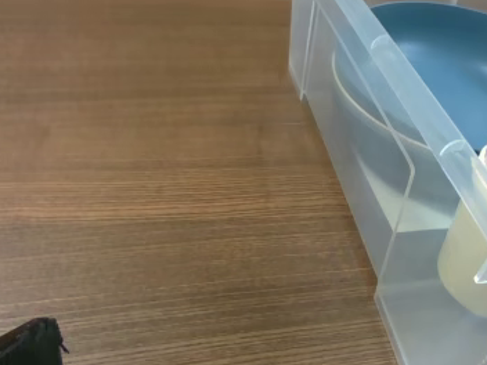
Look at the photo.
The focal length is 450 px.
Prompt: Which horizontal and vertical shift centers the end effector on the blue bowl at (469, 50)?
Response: right by 0.172m / up by 0.002m

